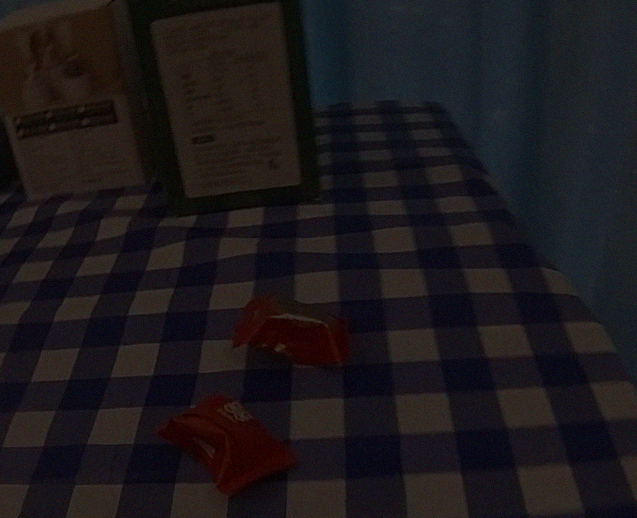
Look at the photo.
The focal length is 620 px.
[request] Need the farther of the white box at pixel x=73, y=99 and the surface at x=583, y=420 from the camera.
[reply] the white box at pixel x=73, y=99
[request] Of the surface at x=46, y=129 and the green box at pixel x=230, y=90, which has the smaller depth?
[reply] the green box at pixel x=230, y=90
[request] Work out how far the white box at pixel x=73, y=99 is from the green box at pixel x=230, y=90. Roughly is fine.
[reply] ~18 cm
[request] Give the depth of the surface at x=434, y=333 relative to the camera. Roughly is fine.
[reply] ~38 cm
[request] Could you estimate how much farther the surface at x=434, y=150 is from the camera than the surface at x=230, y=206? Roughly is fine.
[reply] ~8 cm
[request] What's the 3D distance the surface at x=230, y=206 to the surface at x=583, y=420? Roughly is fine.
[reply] ~32 cm
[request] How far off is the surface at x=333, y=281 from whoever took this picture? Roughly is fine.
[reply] ~42 cm
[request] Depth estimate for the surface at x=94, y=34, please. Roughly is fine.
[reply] ~51 cm
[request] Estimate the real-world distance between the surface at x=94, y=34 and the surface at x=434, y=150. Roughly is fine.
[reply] ~33 cm
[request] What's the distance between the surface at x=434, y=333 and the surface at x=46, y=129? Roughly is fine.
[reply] ~42 cm
